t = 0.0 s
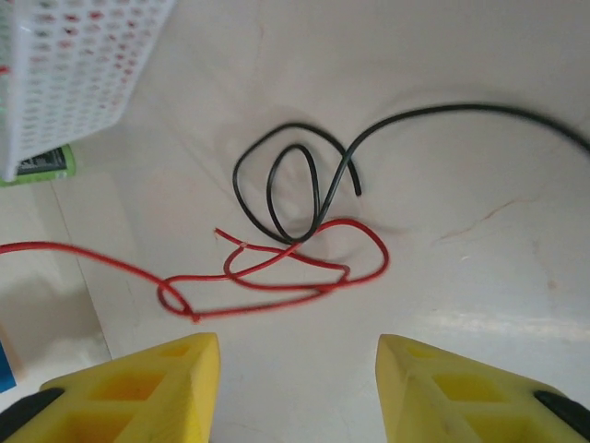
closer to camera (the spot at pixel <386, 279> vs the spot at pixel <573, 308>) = spot at pixel <573, 308>
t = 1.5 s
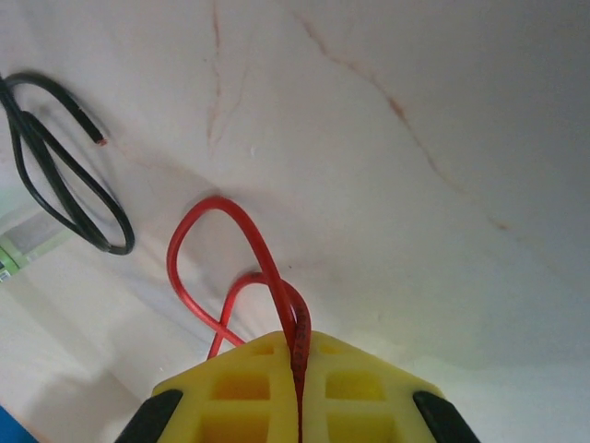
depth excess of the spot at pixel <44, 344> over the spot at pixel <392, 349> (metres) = 0.521
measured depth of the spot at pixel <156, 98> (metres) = 0.083
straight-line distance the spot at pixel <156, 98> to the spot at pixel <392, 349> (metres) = 0.081
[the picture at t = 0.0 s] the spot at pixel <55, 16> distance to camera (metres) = 0.175
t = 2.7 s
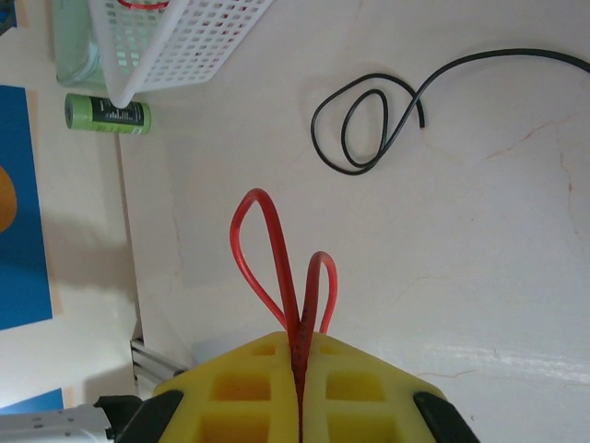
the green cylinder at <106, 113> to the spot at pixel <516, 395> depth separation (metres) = 0.304
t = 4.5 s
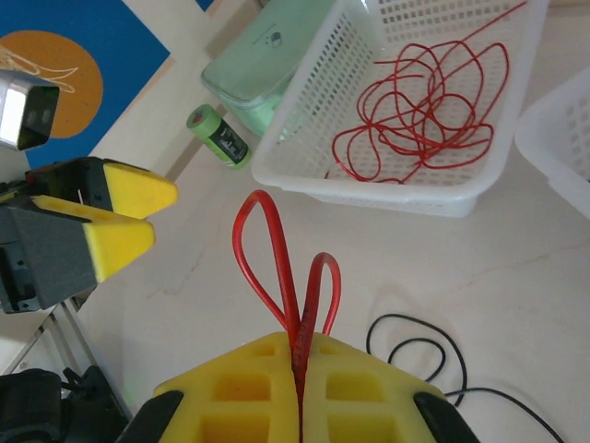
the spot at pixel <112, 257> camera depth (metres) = 0.196
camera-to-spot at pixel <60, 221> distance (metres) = 0.182
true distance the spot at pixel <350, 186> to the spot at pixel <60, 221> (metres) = 0.227
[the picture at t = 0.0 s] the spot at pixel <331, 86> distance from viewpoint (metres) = 0.182
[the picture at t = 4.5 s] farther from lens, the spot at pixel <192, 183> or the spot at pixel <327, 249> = spot at pixel <192, 183>
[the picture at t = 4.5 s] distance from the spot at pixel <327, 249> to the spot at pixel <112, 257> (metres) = 0.281
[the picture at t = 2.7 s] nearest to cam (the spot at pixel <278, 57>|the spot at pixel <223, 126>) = spot at pixel <278, 57>
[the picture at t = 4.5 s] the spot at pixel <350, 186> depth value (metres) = 0.329
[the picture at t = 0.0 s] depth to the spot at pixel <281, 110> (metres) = 0.209
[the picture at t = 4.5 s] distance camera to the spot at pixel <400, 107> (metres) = 0.482
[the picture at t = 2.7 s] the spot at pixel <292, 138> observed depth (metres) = 0.329
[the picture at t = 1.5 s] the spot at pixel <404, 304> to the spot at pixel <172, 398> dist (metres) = 0.048
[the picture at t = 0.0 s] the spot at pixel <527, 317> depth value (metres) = 0.146
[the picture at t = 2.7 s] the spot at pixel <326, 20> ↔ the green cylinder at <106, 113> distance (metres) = 0.368
